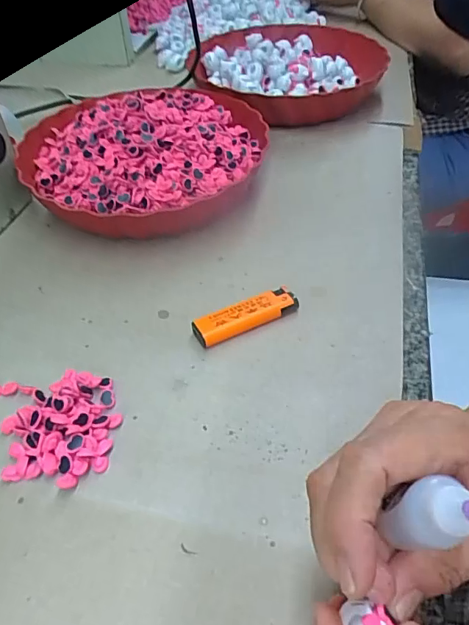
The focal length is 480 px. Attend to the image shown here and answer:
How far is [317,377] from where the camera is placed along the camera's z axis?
33.2 centimetres

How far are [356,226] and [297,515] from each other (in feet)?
0.965

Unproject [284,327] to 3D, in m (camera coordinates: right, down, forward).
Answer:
(0.037, 0.011, 0.360)

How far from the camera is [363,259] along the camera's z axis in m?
0.432

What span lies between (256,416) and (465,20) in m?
0.772

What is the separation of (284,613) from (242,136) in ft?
1.392

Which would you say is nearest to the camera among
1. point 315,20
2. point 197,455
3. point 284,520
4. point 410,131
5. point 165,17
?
point 284,520

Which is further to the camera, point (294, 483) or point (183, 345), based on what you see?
point (183, 345)

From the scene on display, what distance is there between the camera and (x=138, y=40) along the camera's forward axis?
795mm

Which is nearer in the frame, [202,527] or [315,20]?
[202,527]

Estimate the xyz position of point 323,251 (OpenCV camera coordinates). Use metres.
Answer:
(0.082, -0.055, 0.442)

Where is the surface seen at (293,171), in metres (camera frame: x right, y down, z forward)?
(0.063, -0.150, 0.515)

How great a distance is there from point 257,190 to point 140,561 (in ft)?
1.166

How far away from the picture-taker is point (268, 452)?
11.61 inches

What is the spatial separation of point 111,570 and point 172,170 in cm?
31.8

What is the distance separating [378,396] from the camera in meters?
0.321

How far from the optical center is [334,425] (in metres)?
0.307

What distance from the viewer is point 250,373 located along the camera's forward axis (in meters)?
0.334

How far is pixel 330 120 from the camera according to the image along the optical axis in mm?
571

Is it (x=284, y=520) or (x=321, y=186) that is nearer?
(x=284, y=520)

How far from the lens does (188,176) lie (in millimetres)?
432

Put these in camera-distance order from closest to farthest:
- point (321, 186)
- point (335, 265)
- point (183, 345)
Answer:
point (183, 345) → point (335, 265) → point (321, 186)

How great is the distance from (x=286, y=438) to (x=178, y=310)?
138 millimetres
